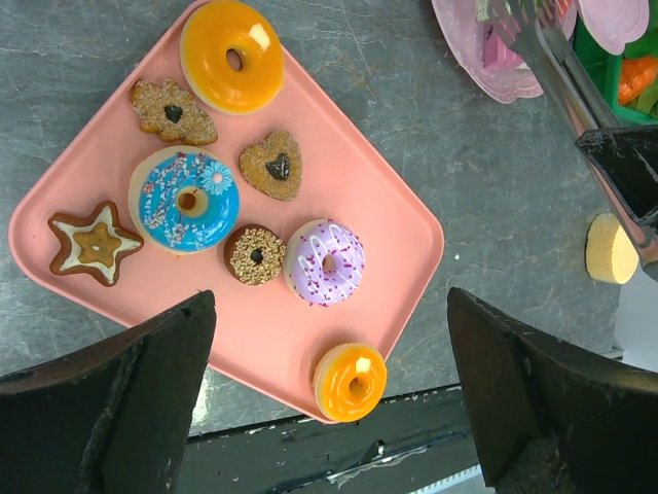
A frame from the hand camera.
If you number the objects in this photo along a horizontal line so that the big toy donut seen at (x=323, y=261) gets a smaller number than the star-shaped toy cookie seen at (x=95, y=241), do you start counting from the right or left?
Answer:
Right
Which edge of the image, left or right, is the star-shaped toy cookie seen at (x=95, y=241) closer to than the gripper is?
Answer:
Left
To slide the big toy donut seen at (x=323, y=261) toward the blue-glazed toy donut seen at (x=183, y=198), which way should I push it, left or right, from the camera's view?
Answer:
Left
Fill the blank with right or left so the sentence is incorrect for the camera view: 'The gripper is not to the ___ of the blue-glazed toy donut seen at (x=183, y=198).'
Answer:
Right
